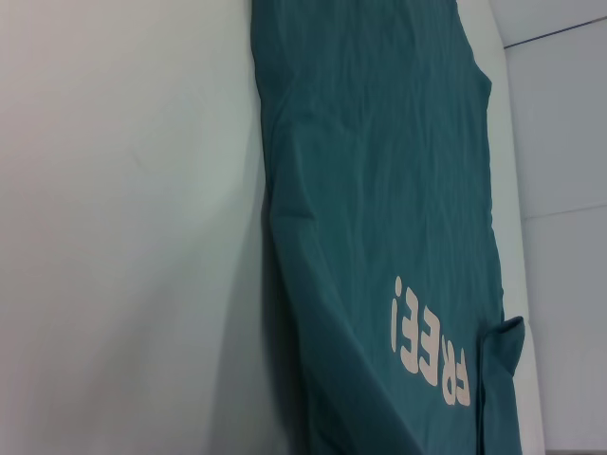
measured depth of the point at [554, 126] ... 103.5 cm
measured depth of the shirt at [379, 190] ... 37.9 cm
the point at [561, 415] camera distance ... 83.6 cm
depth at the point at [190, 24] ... 22.7 cm
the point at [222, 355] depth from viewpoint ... 21.1 cm
